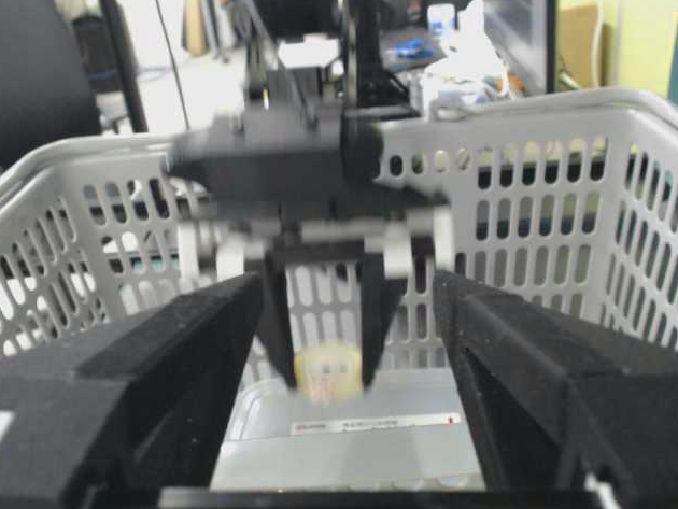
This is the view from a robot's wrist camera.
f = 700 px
[request] Which has the larger distance to the camera, point (263, 386) or point (292, 362)?
[reply] point (263, 386)
[request] Estimate depth: point (344, 230).
[reply] approximately 31.2 cm
[request] Is the camera more than 30 cm away from point (421, 319)? (yes/no)
[reply] yes
[request] Distance of point (178, 169) from the lens?
[reply] approximately 29.4 cm
[request] how far is point (292, 362) from point (373, 452) in real life
[reply] approximately 9.6 cm
[request] Give the depth of point (418, 298) relative to the camera.
[reply] approximately 44.3 cm
[request] please estimate depth for point (373, 452)
[reply] approximately 39.0 cm
